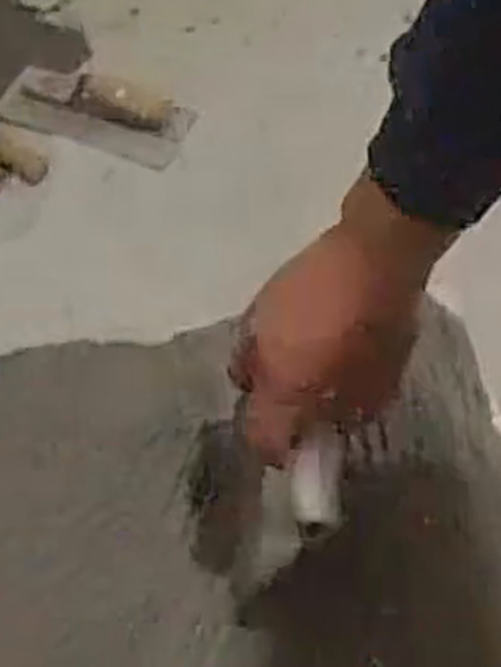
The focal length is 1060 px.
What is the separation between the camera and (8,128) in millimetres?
1481

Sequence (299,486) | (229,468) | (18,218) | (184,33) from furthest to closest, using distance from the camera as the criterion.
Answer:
(184,33) → (18,218) → (229,468) → (299,486)

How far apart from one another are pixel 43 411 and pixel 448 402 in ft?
0.89

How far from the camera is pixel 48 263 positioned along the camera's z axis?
1499 mm

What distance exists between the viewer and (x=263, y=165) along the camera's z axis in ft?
5.00

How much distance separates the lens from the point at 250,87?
4.965 ft

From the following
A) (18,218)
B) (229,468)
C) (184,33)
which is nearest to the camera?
(229,468)

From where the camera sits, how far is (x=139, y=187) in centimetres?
151.5

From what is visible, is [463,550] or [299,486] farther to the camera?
[463,550]

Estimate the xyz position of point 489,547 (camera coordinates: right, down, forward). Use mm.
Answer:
(153, 135, 728)

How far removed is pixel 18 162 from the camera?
146.1 cm

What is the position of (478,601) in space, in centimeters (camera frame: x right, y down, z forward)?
(14.3, 16.7, 72.1)

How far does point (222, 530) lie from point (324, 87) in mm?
1032

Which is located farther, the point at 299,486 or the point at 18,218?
the point at 18,218

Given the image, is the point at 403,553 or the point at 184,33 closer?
the point at 403,553

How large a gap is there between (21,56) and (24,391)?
40.99 inches

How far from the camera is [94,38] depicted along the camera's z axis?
166.0 centimetres

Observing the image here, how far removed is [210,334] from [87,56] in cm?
103.8

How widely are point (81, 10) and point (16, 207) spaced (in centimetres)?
40.1

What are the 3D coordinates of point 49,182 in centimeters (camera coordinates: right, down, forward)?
(-28.5, -21.3, 148.1)

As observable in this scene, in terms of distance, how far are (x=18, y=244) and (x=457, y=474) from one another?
2.985ft

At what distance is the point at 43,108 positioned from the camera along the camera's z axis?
1.50 meters

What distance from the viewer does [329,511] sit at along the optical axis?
55.5 centimetres
